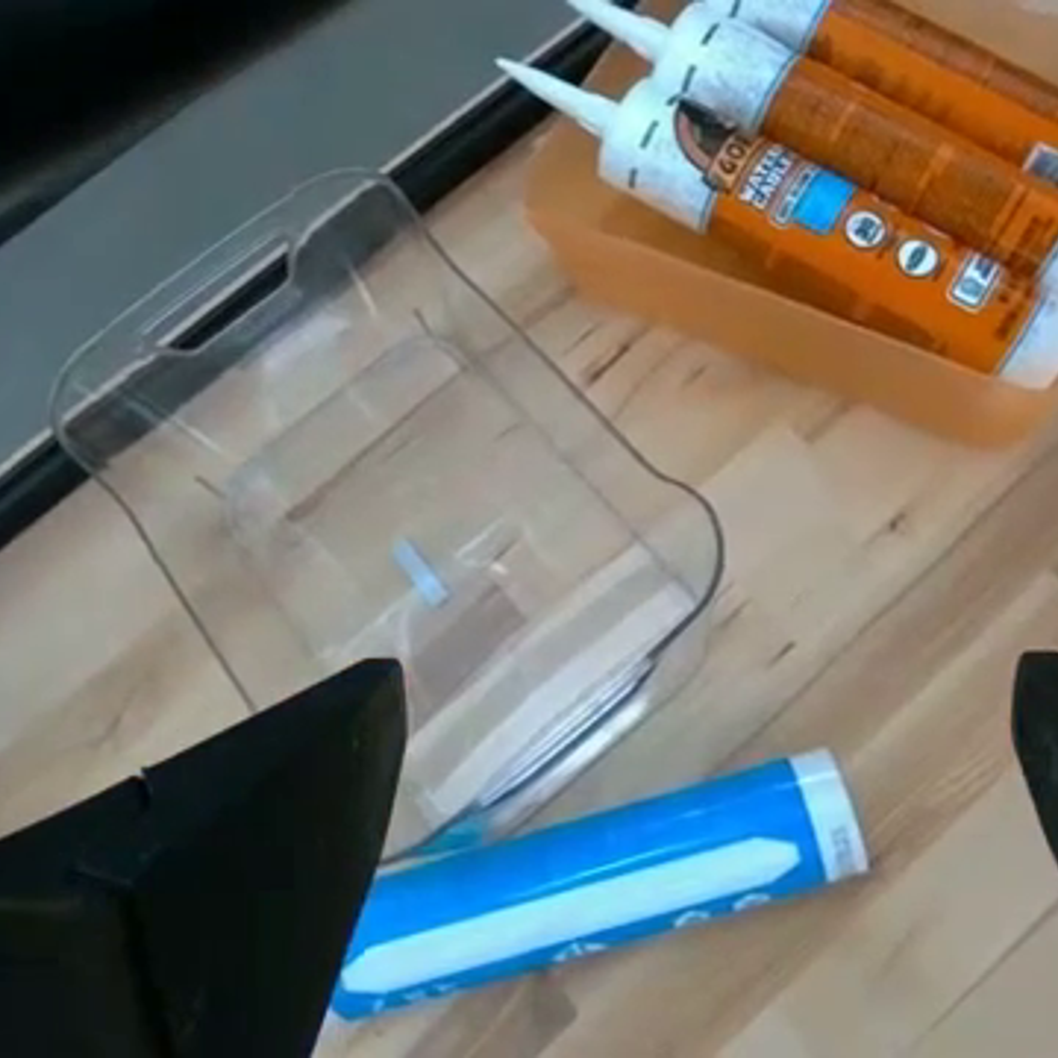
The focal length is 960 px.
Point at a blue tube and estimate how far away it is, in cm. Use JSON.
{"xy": [736, 841], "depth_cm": 33.7}
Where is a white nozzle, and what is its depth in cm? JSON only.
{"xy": [586, 107], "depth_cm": 43.8}
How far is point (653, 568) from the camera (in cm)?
43.0
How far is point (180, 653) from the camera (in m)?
0.45
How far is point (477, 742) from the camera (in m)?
0.41
